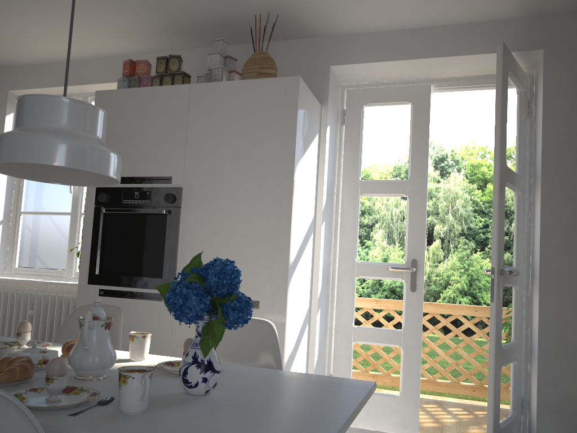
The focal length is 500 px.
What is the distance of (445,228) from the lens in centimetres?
1181

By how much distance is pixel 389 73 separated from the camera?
11.0 ft

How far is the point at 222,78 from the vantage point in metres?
2.98

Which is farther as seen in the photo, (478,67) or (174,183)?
(478,67)

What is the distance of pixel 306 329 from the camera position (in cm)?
309

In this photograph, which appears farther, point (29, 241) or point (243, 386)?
point (29, 241)

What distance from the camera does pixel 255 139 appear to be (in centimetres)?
284

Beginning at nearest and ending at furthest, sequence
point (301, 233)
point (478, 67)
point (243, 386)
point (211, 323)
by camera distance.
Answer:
1. point (211, 323)
2. point (243, 386)
3. point (301, 233)
4. point (478, 67)

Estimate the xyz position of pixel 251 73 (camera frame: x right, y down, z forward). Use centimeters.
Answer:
(-22, -95, 292)

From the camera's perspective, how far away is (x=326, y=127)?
3.25 m

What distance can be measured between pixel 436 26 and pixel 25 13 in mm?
2634

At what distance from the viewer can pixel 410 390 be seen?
128 inches

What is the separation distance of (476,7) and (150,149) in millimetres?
2085

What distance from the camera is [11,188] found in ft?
13.8

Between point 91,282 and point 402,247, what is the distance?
974 centimetres

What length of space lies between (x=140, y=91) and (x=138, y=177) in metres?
0.55

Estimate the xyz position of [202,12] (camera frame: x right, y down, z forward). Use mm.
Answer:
(-533, -1385, 3099)

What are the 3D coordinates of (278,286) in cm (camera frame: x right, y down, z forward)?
(-5, 28, 272)

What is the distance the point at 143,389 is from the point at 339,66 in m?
2.71

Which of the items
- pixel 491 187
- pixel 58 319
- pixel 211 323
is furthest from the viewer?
pixel 491 187

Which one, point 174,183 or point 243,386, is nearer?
point 243,386

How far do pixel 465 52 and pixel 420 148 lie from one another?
2.14ft

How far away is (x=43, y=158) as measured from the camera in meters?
1.37
